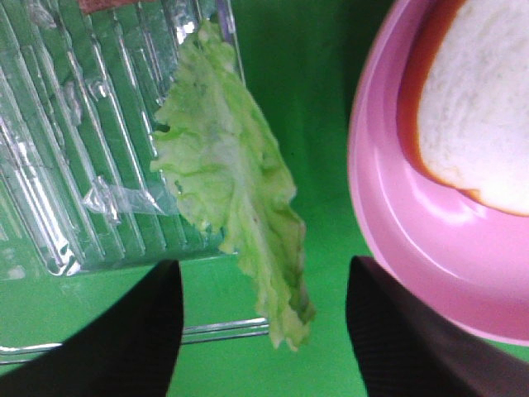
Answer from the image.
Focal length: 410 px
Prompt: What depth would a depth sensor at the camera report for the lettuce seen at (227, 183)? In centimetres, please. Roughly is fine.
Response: 18 cm

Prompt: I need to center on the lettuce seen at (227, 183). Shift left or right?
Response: Left

